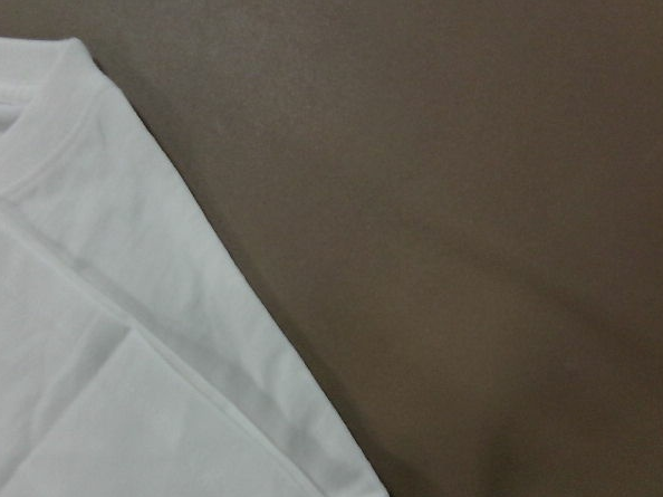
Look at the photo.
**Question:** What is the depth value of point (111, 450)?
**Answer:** Close to 172 mm.

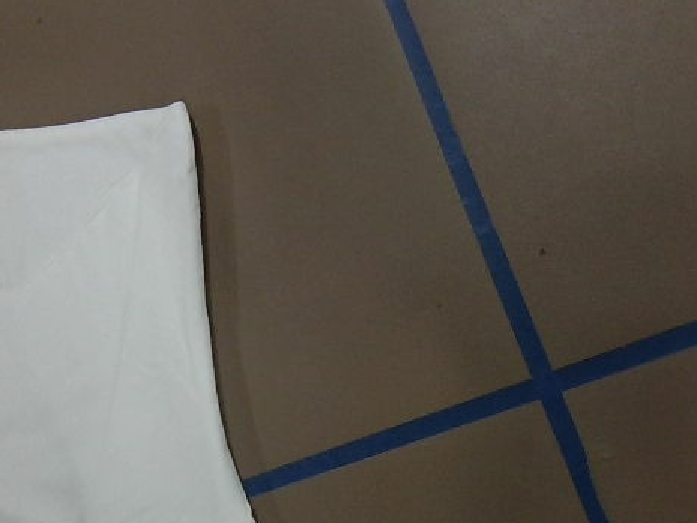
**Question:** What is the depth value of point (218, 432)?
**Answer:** Close to 366 mm.

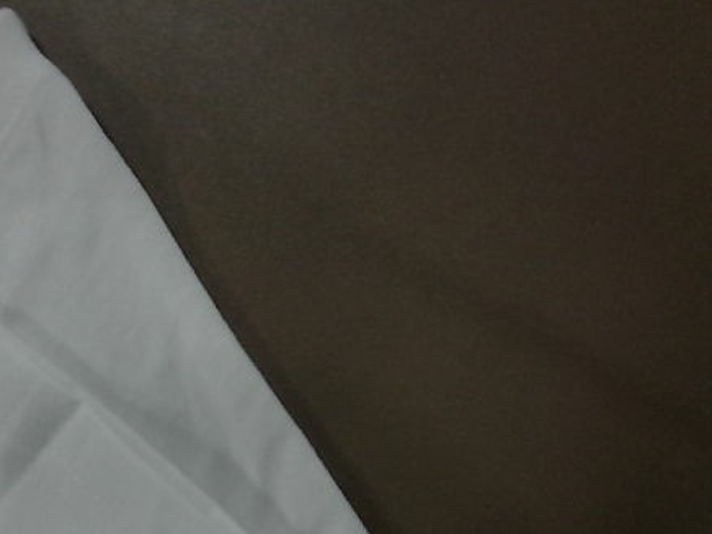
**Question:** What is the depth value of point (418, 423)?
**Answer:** Close to 179 mm.

